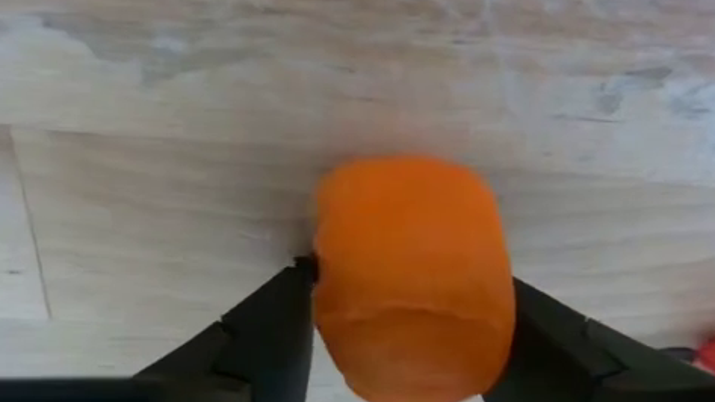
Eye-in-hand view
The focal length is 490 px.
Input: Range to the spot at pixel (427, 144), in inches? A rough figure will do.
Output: Somewhere near 4 in.
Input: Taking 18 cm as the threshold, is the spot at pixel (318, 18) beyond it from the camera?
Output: No.
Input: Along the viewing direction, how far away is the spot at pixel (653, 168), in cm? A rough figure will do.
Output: Maybe 10 cm.
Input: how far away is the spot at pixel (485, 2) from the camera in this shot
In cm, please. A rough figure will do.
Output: About 8 cm from the camera.
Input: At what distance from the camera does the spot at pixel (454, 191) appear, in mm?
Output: It's about 88 mm away.
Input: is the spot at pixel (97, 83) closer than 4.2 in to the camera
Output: Yes.
